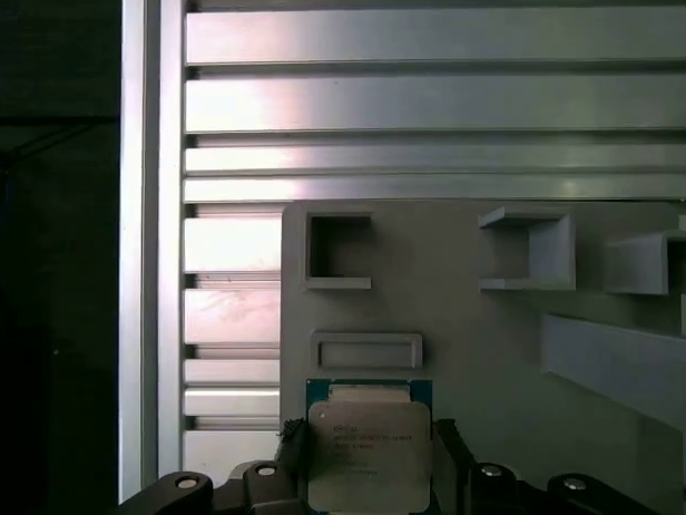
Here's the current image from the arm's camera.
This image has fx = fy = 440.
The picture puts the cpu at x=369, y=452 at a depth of 14.9 cm.
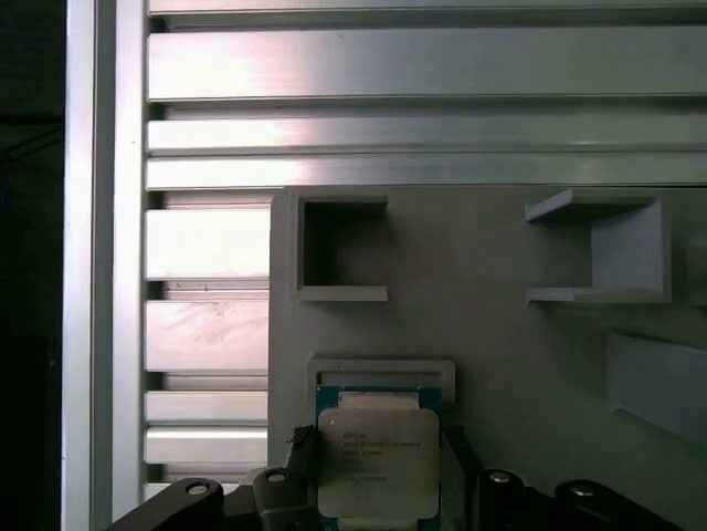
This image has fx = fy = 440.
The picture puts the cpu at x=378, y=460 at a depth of 15.0 cm.
